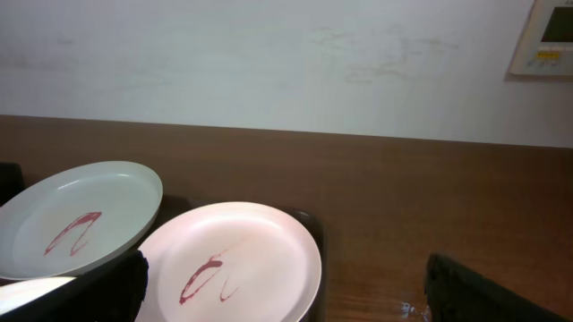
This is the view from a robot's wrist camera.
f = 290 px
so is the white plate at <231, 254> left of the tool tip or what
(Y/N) Y
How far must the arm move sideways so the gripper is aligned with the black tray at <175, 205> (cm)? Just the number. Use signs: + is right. -15.0
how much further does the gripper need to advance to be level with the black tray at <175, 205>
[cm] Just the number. 26.4
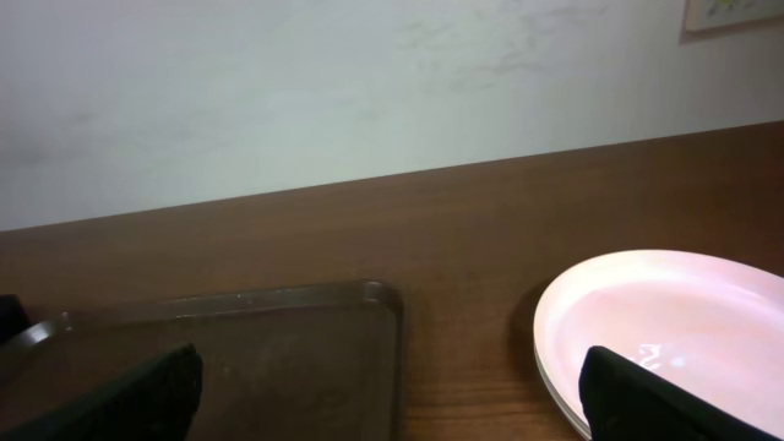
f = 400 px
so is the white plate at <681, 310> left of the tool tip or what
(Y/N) N
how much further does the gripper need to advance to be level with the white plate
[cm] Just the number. 16.9
